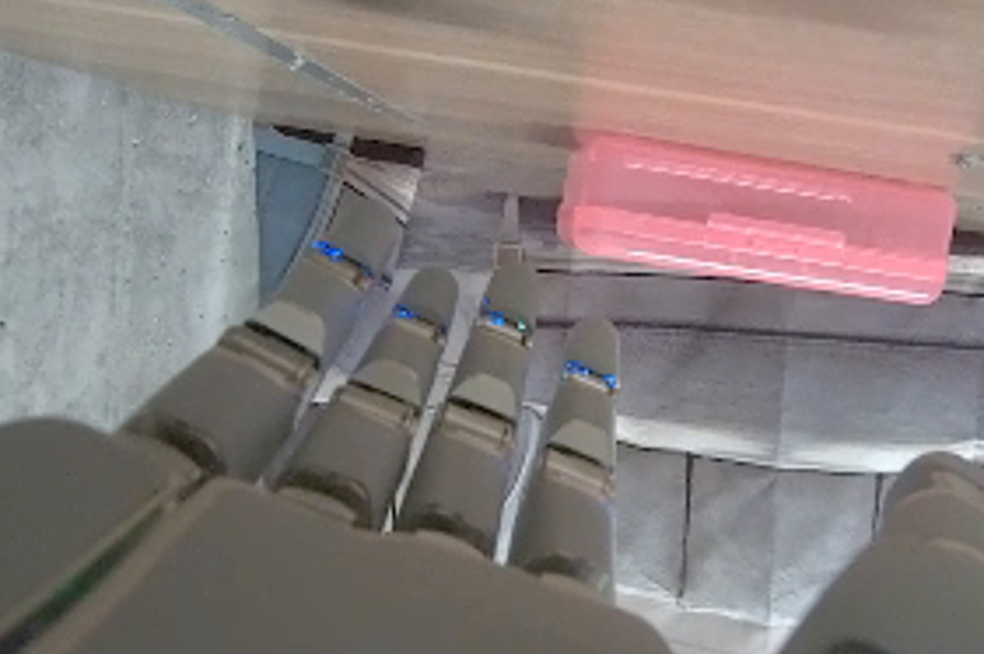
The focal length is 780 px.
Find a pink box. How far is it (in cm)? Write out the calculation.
Position in the image: (681, 208)
Endpoints: (565, 189), (948, 251)
Size in pixels = √((948 - 565)² + (251 - 189)²) = 388 px
Real size ≈ 20.8 cm
Distance from the camera = focal length · real size / size in pixels = 780 · 20.8 / 388 = 41.8 cm
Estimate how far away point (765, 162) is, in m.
0.404
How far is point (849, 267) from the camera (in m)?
0.409
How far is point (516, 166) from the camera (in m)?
0.776
